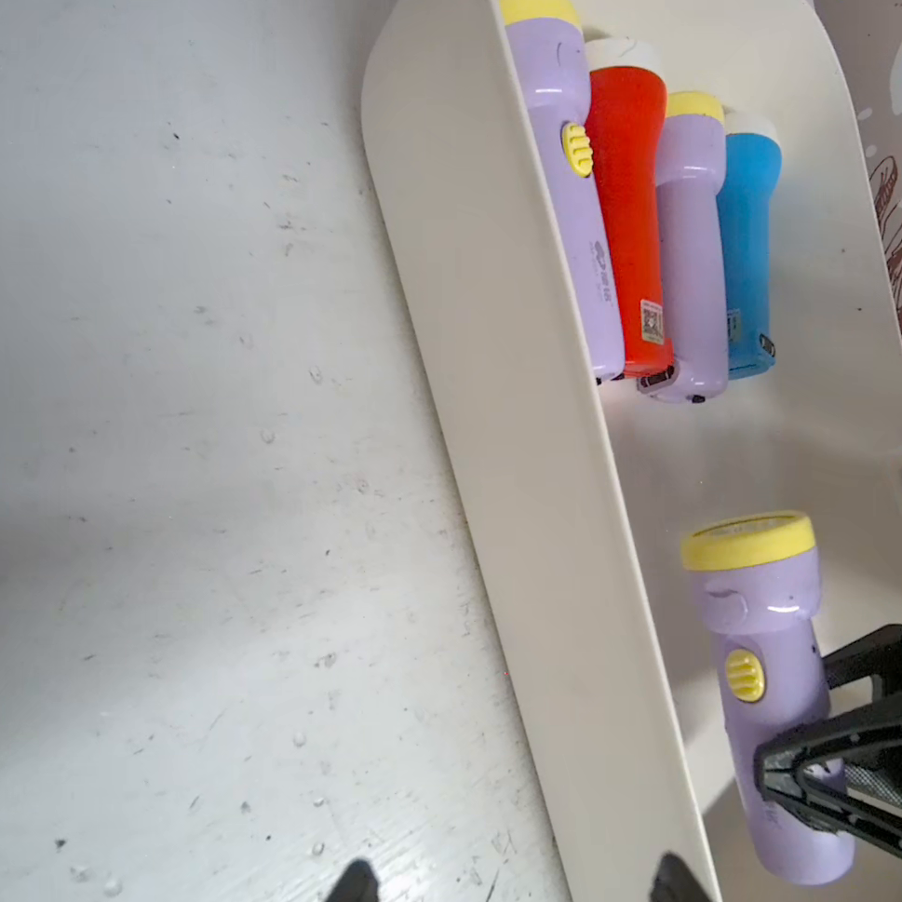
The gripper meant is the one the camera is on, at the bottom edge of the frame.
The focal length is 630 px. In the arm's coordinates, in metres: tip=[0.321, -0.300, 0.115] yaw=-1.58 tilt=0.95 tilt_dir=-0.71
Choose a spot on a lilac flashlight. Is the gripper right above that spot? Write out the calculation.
Lilac flashlight: at (755, 599)
Where the gripper would land: (260, 788)
Offset right in the image ≈ 0.130 m
Offset up in the image ≈ 0.050 m
Image right, in the arm's axes = (cos(yaw), sin(yaw)) = (cos(-1.58), sin(-1.58)) = (-0.009, -1.000)
Image up, in the arm's axes = (-sin(yaw), cos(yaw)) = (1.000, -0.009)
Move = offset right × image right + offset up × image up = 0.130 × (-0.009, -1.000) + 0.050 × (1.000, -0.009) = (0.049, -0.130) m
New position = tip + move = (0.321, -0.300) + (0.049, -0.130) = (0.370, -0.430) m
Length of the move = √(0.049² + (-0.130)²) = 0.139 m
Lined up (within 0.02 m)? 0.139 ≥ 0.02, so no
